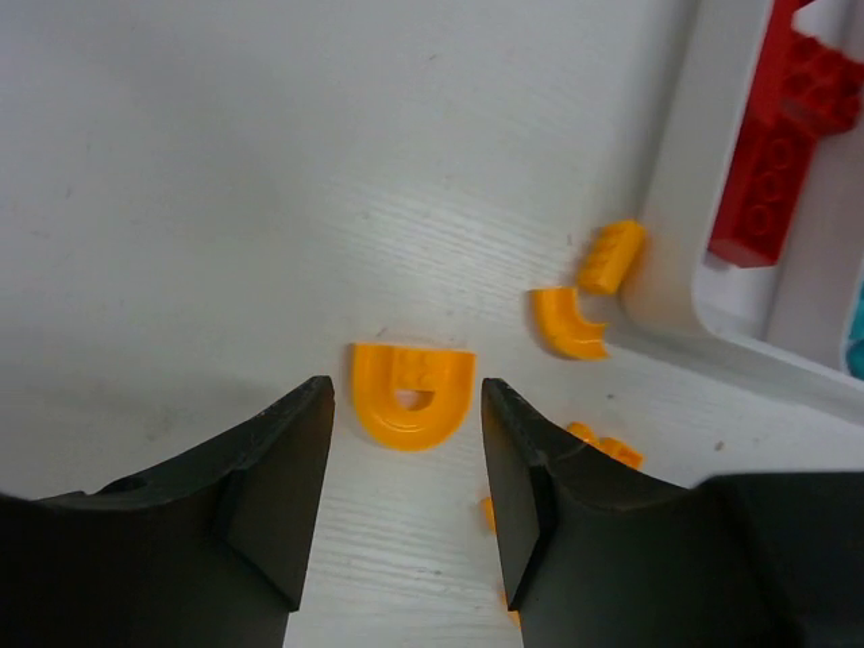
Q1. From the camera's view, would pushing the little orange brick seen at 610,257 on its right side make it slide toward the orange arch?
A1. Yes

Q2. Suppose a toss meant for the orange arch hit the little orange brick seen at 610,257 instead. Did it go wide to the left or right of the target, as seen by the camera?
A2. Right

